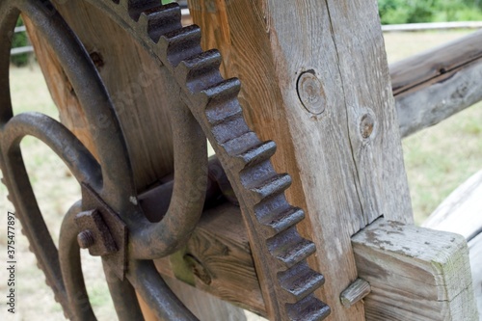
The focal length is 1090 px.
Input: the depth at the horizontal wooden beam at (379,265)? Use m. Roughly is fine. Digits only.
Output: 1.4
Input: Calculate the distance from the curved metal bar at (181,193) to the horizontal wooden beam at (379,265). Use m. Roughly is fine. Digits only.
Output: 0.3
Input: width check, the curved metal bar at (181,193) vs 0.07 m: is it wider
True or false?
Output: False
Input: What's the camera's distance to the curved metal bar at (181,193)? Use m. Roughly is fine. Digits only.
Output: 1.4
